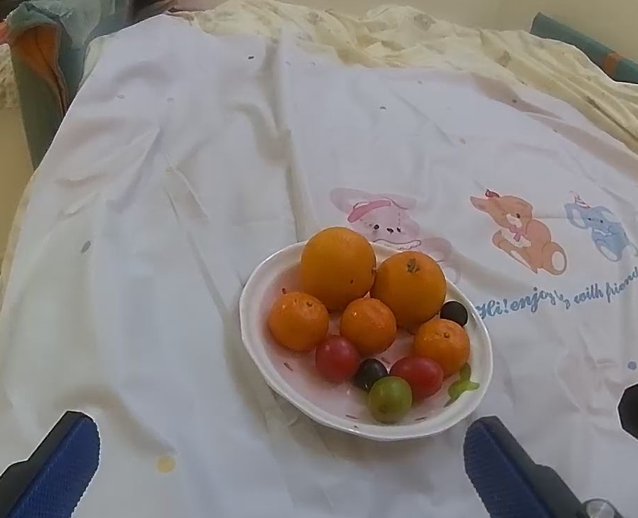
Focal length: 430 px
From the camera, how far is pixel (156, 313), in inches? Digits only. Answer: 11.4
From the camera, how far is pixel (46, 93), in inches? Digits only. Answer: 15.7
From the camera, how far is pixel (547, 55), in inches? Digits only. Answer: 42.8
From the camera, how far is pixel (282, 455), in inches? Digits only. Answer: 9.4
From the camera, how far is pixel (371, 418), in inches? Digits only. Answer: 10.7
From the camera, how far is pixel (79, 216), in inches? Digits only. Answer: 13.0
